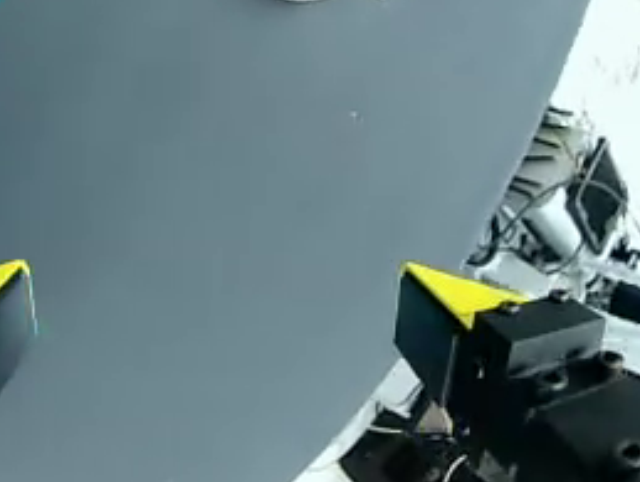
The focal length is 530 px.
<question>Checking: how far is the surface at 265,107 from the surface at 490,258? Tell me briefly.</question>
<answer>~110.5 centimeters</answer>
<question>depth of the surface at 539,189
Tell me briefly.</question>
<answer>117.6 centimeters from the camera.</answer>
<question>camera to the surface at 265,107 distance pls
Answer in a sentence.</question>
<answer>I'd say 32.2 centimeters.</answer>
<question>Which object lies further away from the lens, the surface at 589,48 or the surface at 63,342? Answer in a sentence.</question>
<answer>That's the surface at 589,48.</answer>
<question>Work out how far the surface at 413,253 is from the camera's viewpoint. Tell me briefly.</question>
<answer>Somewhere near 41.1 centimeters.</answer>
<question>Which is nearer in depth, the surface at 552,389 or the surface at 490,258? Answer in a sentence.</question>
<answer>I'd say the surface at 552,389.</answer>
